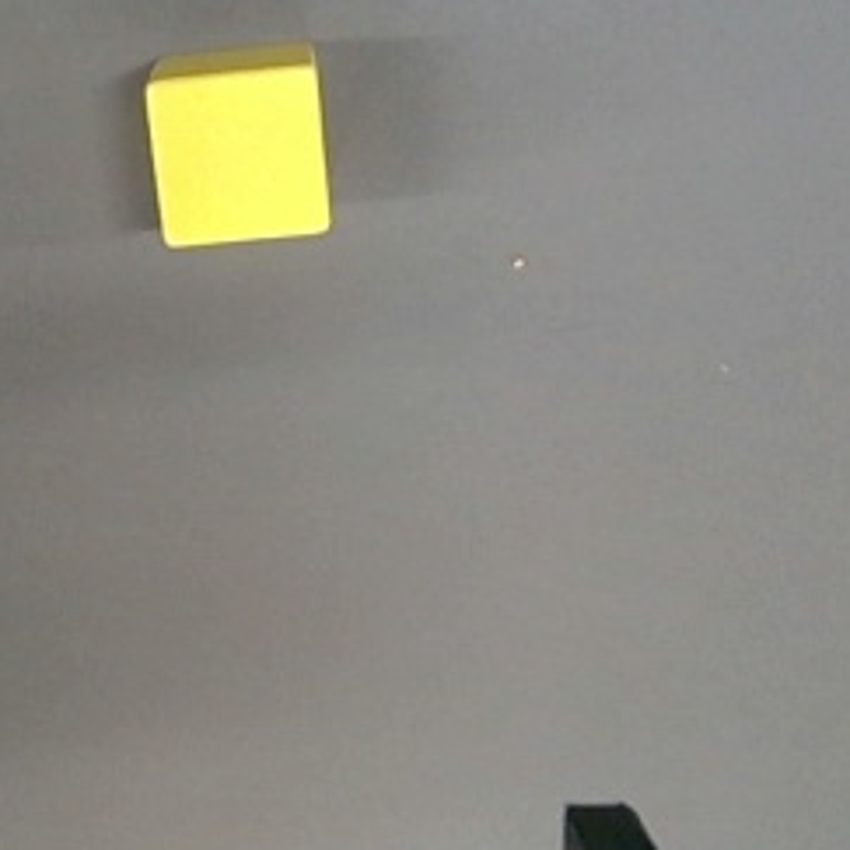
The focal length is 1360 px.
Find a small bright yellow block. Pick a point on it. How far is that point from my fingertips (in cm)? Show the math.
Where the fingertips would meet: at (167, 834), depth ≈ 16.4 cm
Small bright yellow block: at (236, 127), depth ≈ 38.7 cm
Forward = object depth - fingertip depth = 38.7 - 16.4 = 22.3 cm
Right of the fingertips ≈ 0.5 cm
Down from the fingertips ≈ -12.1 cm
Straight-line distance = √(forward² + right² + down²) = √(22.3² + 0.5² + (-12.1)²) = 25.4 cm
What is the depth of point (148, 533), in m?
0.488
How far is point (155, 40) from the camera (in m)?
0.427
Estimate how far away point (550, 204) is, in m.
0.444
